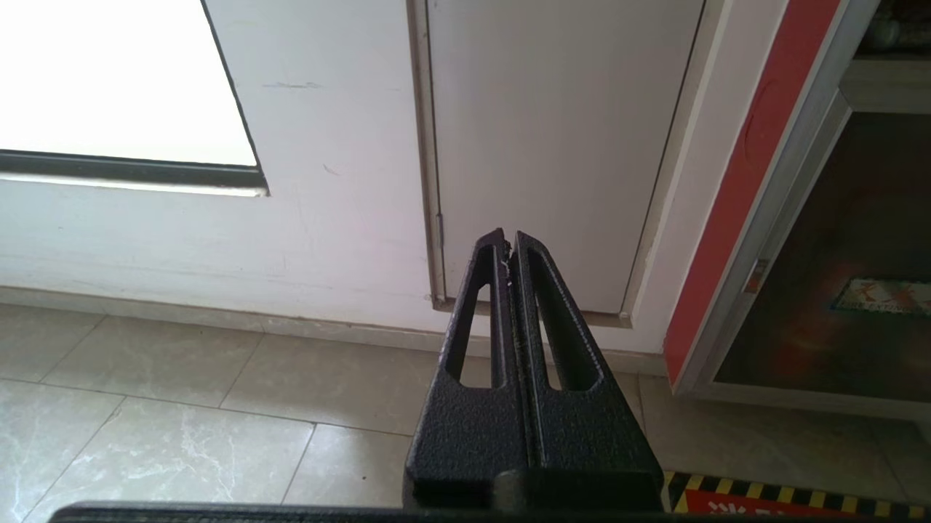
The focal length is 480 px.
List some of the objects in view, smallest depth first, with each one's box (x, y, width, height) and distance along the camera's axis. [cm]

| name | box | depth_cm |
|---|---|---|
| white door | [428, 0, 274, 315] | 99.3 |
| red floor warning sign | [666, 471, 265, 50] | 114.5 |
| black framed window | [0, 0, 267, 190] | 116.6 |

